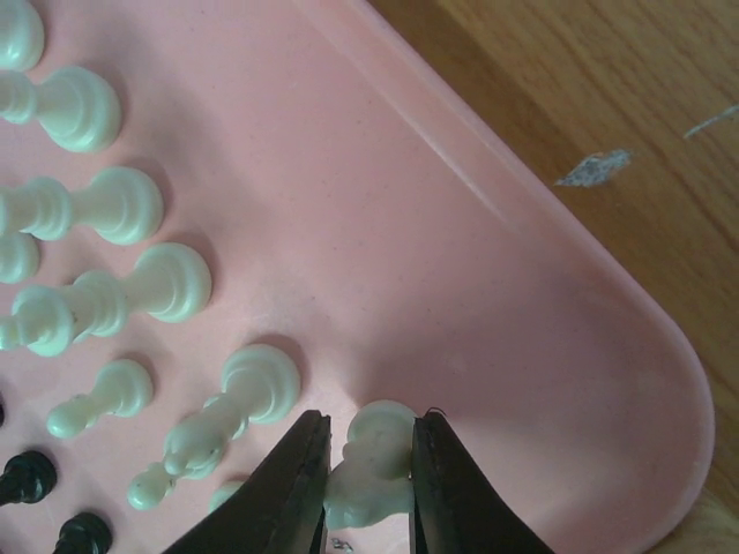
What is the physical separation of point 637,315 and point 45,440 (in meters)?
0.163

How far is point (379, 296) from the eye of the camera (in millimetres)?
102

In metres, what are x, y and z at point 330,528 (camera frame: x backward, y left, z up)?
(-0.088, 0.008, -0.049)

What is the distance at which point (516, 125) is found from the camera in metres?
0.091

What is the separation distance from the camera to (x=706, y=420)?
0.080 m

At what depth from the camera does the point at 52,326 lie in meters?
0.077

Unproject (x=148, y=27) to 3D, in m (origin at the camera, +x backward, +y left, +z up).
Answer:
(-0.104, 0.052, 0.058)

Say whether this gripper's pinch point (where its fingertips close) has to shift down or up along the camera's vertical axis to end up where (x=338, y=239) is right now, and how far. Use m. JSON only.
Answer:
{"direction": "up", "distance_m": 0.042}

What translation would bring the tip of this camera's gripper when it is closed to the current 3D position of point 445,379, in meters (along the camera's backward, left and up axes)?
(-0.006, -0.016, 0.011)

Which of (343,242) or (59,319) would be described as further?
(343,242)

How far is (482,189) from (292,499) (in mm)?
65

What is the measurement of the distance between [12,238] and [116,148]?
4.0 cm

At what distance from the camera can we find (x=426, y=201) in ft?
0.313

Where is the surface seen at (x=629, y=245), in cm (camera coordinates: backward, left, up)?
(-9.0, -5.2, 0.6)

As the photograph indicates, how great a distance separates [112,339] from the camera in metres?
0.123

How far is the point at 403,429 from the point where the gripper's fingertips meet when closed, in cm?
0.7

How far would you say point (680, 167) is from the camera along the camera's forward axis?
8.5 cm

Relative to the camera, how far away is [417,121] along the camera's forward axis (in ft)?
0.301

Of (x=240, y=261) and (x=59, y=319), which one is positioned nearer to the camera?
(x=59, y=319)

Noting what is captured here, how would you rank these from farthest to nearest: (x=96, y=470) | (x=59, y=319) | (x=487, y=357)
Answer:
(x=96, y=470), (x=487, y=357), (x=59, y=319)

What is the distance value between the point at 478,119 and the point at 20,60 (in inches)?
4.36

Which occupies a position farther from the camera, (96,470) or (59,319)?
(96,470)

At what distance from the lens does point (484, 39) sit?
9.0 cm

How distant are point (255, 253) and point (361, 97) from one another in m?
0.043

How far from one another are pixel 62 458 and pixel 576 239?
15.4 centimetres

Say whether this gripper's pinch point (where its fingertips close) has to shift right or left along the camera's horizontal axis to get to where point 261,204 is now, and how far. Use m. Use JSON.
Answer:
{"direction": "left", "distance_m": 0.026}

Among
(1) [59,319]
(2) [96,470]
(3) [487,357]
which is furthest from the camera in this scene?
(2) [96,470]
